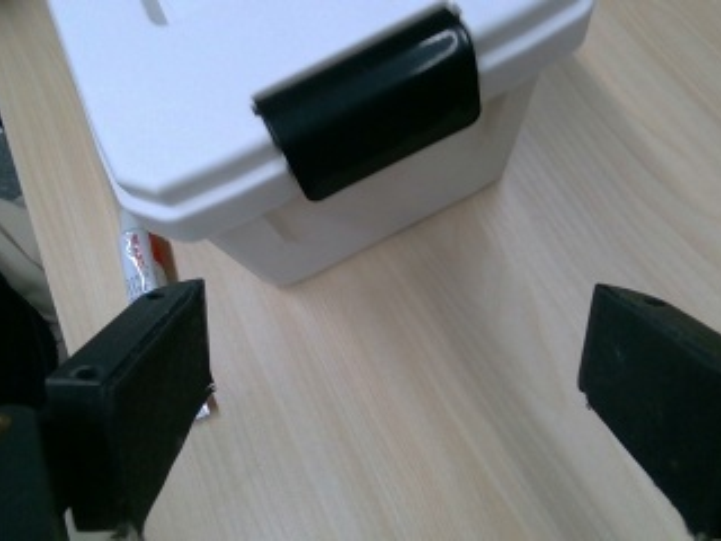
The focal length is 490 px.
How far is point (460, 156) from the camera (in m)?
0.227
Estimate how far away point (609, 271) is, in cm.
26.5
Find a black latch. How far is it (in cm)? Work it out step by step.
Location: (352, 118)
Edge pixels: (284, 150), (474, 55)
Span in pixels = √((474 - 284)² + (150 - 55)²) = 212 px
Actual span ≈ 6.5 cm
Depth = focal length × actual span / span in pixels = 490 × 6.5 / 212 = 15.0 cm
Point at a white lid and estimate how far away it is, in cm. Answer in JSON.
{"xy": [176, 61], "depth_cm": 16.3}
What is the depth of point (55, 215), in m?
0.329
